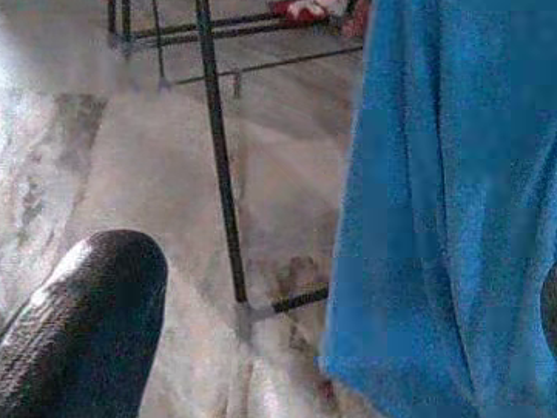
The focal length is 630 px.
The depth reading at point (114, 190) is 120.4 cm.
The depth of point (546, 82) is 42.0 cm.
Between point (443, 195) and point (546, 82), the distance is 13.8 cm.
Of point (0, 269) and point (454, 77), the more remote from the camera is point (0, 269).
